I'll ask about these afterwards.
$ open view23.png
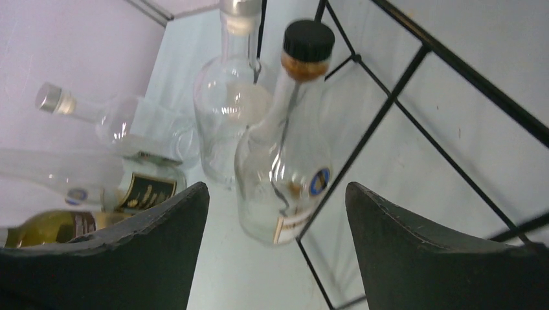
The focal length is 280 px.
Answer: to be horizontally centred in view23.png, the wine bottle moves right.
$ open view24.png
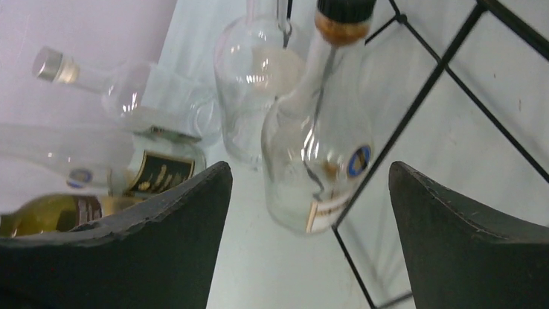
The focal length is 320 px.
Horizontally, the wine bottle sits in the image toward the left.
